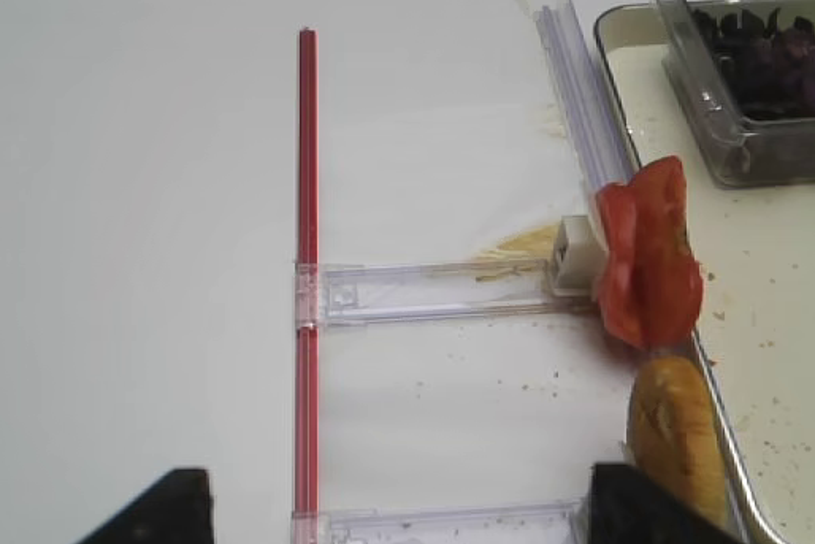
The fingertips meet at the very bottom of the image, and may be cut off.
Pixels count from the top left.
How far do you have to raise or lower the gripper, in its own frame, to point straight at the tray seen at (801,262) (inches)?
1.7 in down.
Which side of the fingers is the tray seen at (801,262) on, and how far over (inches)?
8.5 in to the right.
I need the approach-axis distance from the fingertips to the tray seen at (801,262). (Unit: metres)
About 0.295 m.
